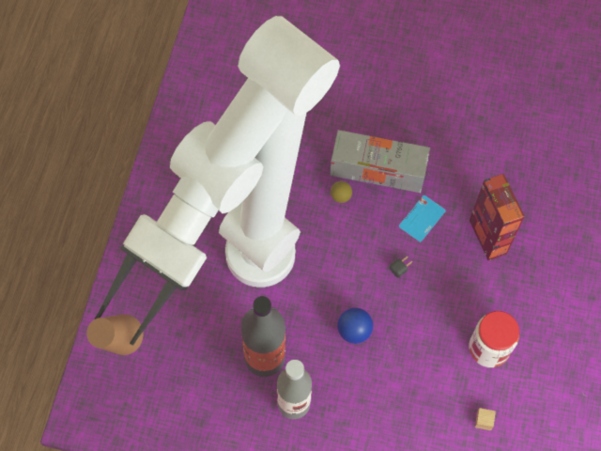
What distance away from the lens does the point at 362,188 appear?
7.787ft

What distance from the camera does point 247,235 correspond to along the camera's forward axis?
215.7cm

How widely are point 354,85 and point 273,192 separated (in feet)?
1.746

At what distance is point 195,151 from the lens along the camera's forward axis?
1.878 metres

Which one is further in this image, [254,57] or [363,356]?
[363,356]

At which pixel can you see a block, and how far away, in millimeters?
[485,419], 2168 millimeters

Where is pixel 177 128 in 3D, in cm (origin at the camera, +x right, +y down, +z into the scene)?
(-24.9, -19.6, 241.9)

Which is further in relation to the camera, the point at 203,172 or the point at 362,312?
the point at 362,312

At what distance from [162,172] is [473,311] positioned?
0.666 meters

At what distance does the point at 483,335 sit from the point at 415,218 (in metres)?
0.313

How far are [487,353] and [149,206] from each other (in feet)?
2.338

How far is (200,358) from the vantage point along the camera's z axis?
7.334 ft

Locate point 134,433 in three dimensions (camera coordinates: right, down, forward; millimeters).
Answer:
(-301, 377, 2180)

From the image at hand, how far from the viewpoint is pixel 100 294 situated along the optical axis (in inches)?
89.80

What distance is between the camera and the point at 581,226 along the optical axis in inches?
92.44

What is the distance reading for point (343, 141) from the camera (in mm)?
2333

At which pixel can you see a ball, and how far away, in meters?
[341,192], 2.325 meters

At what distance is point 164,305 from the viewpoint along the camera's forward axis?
2274 mm

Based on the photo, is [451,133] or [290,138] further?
[451,133]
